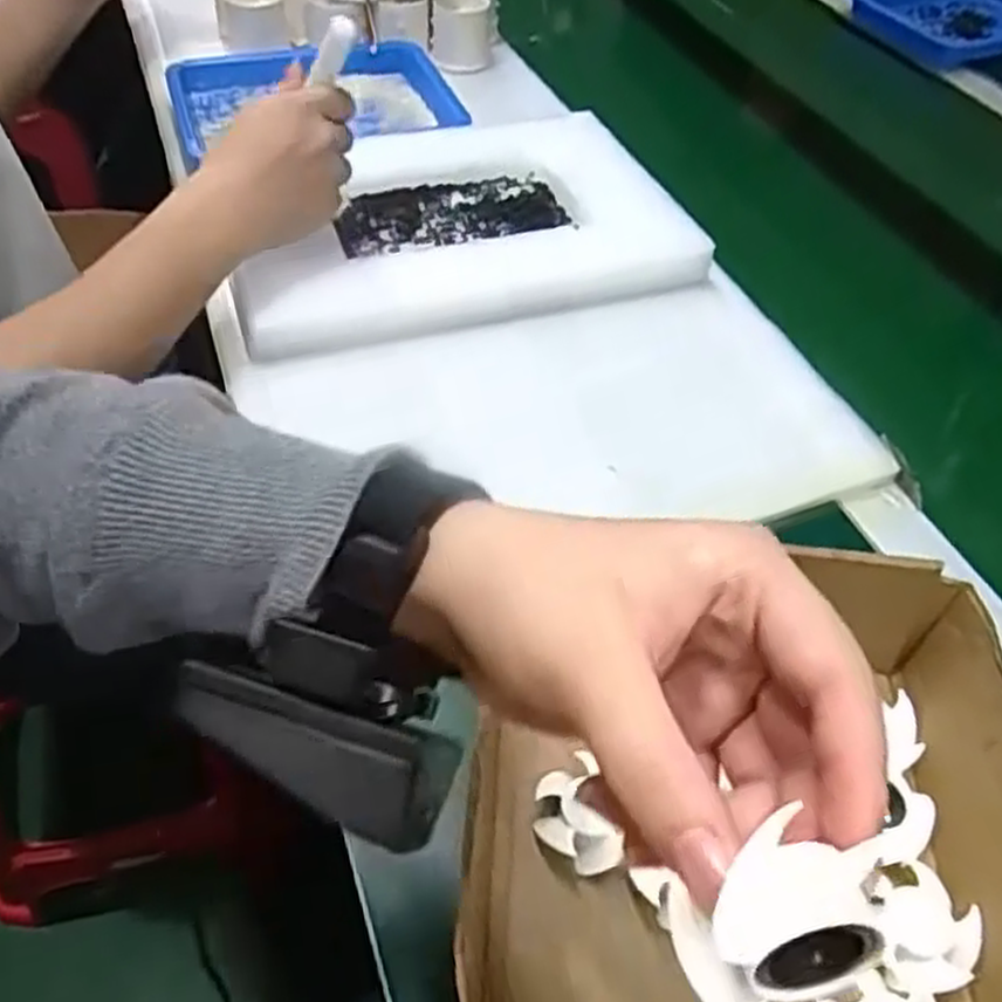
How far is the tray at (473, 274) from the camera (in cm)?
65.6
